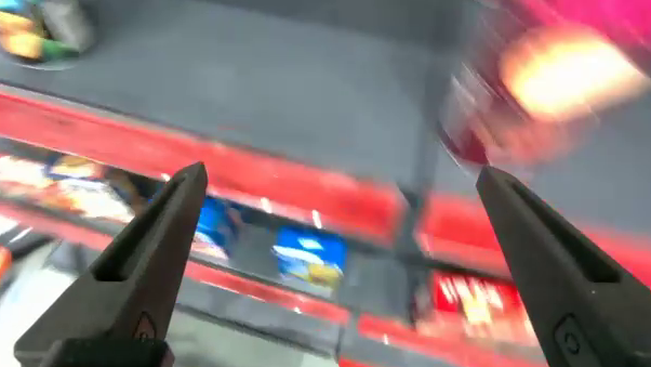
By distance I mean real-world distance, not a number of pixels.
### How far would I have to move to get from point 321,189 to point 296,164 in a straight line?
2.4 cm.

### Check: point 321,189 nearer than 40 cm to camera? Answer yes or no.
Yes.

### Range to point 296,164?
24.2 cm.

### What's the distance to point 173,142 from the camera position?
25.0 cm.

### How far off is point 68,115 from whoever took this picture?
25.7 cm.

### Find the distance between point 388,192 and the camera.
23.7 cm.

### Please give distance of point 68,115 from point 542,192.
33.4 cm.

### Find the depth of point 27,104.
26.2 cm.

